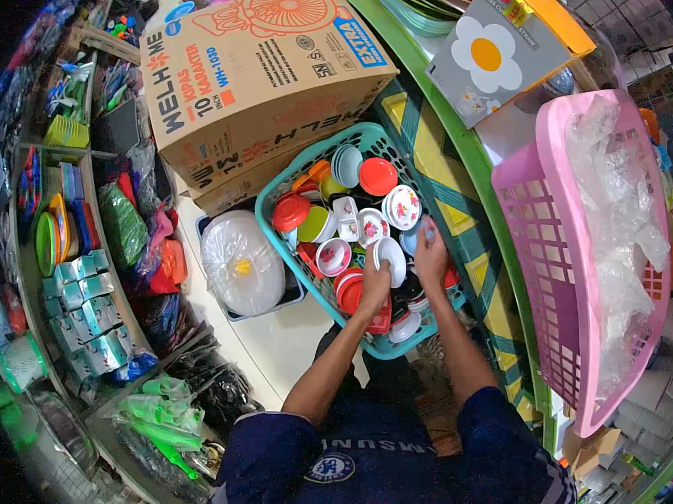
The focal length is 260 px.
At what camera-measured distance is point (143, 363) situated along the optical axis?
74.7 centimetres

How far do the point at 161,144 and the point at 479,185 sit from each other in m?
0.39

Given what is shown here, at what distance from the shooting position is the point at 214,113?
0.769 ft

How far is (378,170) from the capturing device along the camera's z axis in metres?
0.54

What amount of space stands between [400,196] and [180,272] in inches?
48.31

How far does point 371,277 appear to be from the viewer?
1.513ft

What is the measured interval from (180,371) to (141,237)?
67.5cm

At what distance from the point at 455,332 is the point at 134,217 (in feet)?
4.62

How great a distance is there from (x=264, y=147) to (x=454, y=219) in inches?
13.33

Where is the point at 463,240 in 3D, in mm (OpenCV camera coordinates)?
(216, -19, 401)

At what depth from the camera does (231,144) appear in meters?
0.32

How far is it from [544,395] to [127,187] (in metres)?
1.81

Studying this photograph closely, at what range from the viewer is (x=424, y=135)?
38.6cm

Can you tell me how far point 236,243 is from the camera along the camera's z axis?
2.122 ft

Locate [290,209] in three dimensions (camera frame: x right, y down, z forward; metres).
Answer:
(-0.091, -0.084, 0.498)

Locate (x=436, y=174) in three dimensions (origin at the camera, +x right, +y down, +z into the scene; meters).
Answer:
(0.164, -0.129, 0.390)

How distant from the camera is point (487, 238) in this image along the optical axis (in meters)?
0.40

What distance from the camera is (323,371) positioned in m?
0.39
